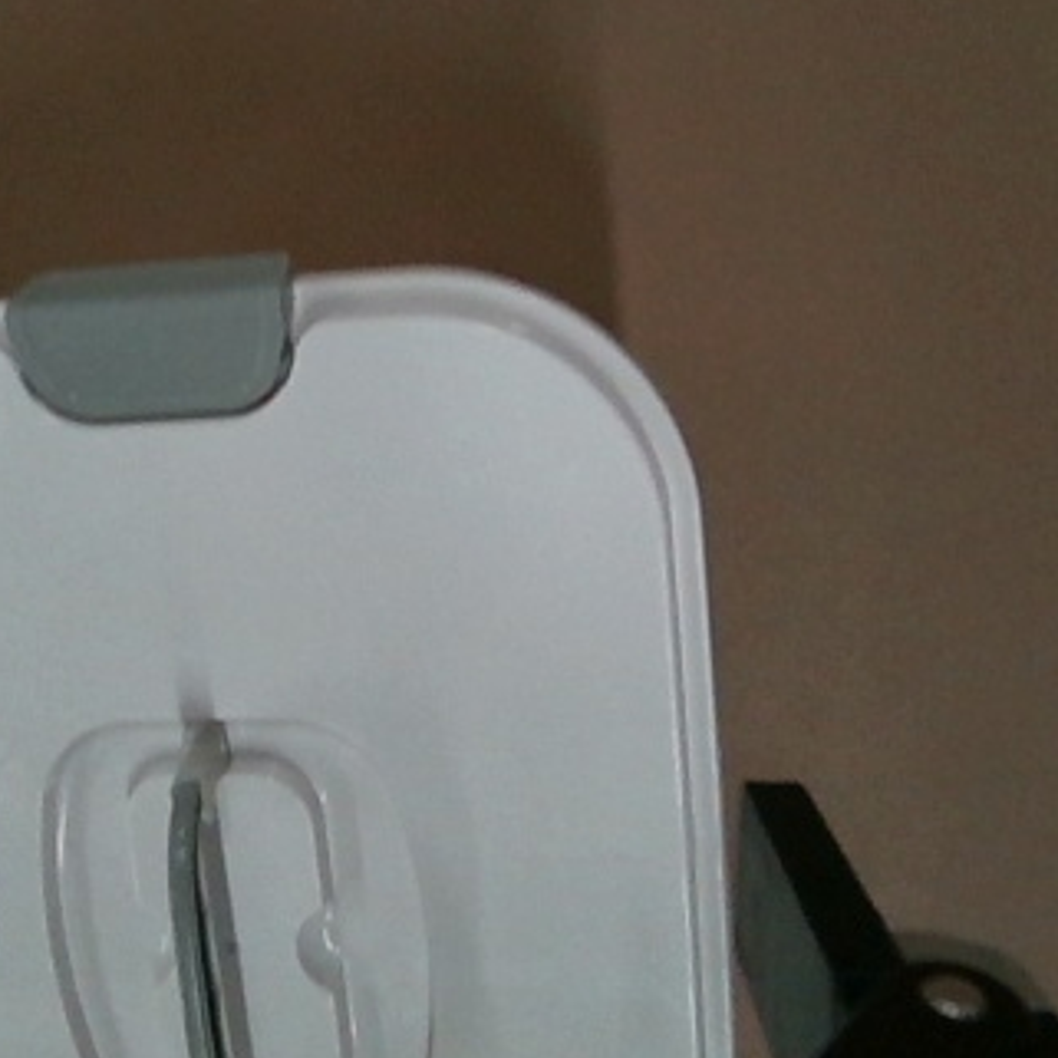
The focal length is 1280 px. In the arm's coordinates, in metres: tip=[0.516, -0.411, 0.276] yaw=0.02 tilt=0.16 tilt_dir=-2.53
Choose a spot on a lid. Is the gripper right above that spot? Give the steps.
Lid: pixel (466, 555)
Spot straight below the gripper: (468, 548)
Offset right in the image: about 0.000 m
Offset up in the image: about -0.002 m
Image right, in the arm's axes = (cos(yaw), sin(yaw)) = (cos(0.02), sin(0.02)) = (1.000, 0.020)
Image up, in the arm's axes = (-sin(yaw), cos(yaw)) = (-0.020, 1.000)
Move = offset right * image right + offset up * image up = 0.000 * (1.000, 0.020) + (-0.002) * (-0.020, 1.000) = (0.000, -0.002) m
New position = tip + move = (0.516, -0.411) + (0.000, -0.002) = (0.516, -0.413) m
Length of the move = sqrt(0.000^2 + (-0.002)^2) = 0.002 m
Lined up (within 0.02 m)? 0.002 < 0.02, so yes
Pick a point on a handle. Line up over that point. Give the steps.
Handle: pixel (222, 950)
Spot straight below the gripper: (468, 548)
Offset right in the image: about -0.064 m
Offset up in the image: about -0.107 m
Image right, in the arm's axes = (cos(yaw), sin(yaw)) = (cos(0.02), sin(0.02)) = (1.000, 0.020)
Image up, in the arm's axes = (-sin(yaw), cos(yaw)) = (-0.020, 1.000)
Move = offset right * image right + offset up * image up = -0.064 * (1.000, 0.020) + (-0.107) * (-0.020, 1.000) = (-0.062, -0.108) m
New position = tip + move = (0.516, -0.411) + (-0.062, -0.108) = (0.454, -0.519) m
Length of the move = sqrt((-0.062)^2 + (-0.108)^2) = 0.125 m
Lined up already (within 0.02 m)? 0.125 >= 0.02, so no
